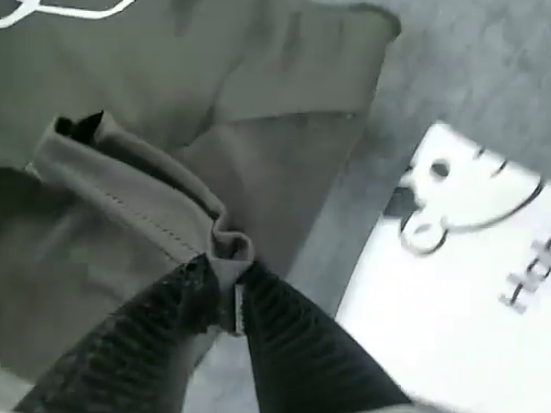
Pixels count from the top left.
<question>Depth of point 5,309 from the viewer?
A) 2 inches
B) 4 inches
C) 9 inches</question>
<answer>C</answer>
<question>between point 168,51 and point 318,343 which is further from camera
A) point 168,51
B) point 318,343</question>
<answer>A</answer>
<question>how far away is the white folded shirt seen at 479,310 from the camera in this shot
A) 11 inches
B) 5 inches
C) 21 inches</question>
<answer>A</answer>
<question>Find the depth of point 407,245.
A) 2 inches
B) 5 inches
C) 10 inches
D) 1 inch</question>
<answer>C</answer>
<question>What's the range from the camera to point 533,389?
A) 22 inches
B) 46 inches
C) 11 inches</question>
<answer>C</answer>
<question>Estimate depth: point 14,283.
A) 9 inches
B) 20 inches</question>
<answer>A</answer>
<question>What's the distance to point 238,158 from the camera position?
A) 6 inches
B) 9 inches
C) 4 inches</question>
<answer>B</answer>
